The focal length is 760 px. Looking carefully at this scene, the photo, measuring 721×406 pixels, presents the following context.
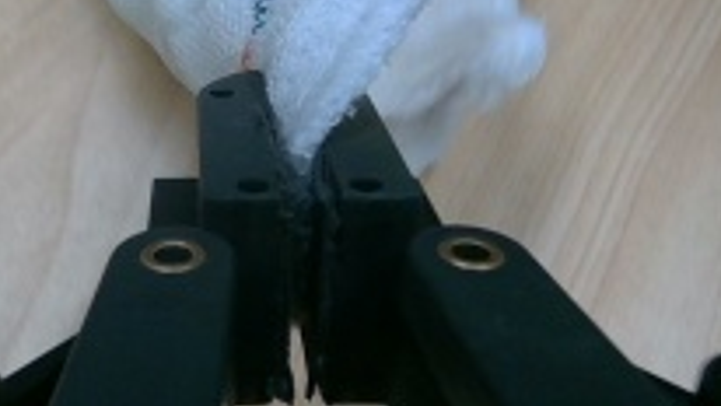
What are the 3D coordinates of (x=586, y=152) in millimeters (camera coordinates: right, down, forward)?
(49, -12, 181)

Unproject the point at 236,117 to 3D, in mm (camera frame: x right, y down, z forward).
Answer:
(-17, -12, 102)

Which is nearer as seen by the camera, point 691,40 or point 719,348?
point 719,348

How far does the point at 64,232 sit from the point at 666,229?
12.7 cm

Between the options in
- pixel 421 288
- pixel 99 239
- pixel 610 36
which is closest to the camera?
pixel 421 288

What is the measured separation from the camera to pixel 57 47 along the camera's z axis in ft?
0.579

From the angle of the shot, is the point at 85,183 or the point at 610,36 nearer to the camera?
the point at 85,183

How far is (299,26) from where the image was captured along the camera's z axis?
0.115 metres

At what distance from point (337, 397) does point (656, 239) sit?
10.3 cm

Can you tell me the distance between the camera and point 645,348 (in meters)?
0.160

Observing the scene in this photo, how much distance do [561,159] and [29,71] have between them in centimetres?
12.5

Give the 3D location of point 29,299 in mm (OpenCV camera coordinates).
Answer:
(-67, 20, 146)

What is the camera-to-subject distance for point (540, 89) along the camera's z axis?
189mm

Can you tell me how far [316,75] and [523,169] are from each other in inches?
3.11

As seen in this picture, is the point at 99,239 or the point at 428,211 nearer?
the point at 428,211

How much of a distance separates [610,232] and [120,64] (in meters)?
0.116

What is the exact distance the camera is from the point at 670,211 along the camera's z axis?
0.579 ft

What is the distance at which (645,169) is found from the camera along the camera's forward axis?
7.13 inches

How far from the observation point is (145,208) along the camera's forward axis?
15.9 cm

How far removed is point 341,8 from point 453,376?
2.50 inches

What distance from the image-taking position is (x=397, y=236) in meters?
0.088

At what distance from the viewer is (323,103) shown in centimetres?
10.8

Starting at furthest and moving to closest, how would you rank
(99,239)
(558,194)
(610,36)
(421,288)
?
(610,36), (558,194), (99,239), (421,288)
